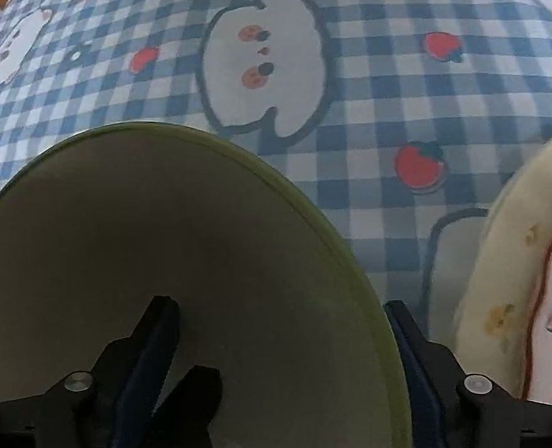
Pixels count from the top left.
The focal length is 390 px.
1. Pick the farther one: point column 337, row 125 or point column 104, row 439. Format: JSON
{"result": "point column 337, row 125"}
2. Point column 451, row 173: more than 8 centimetres from the lens or not? Format: JSON
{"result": true}
3. What's the depth of point column 540, row 173 in this frame, in cm? Format: JSON
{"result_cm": 11.5}
4. Distance from camera to point column 416, row 271 minus distance to point column 486, row 433: what is it, in cm? Format: JSON
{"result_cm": 9.6}
5. Checking: how far is point column 226, row 7 from my camera right now, in cm? Format: JSON
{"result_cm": 22.9}
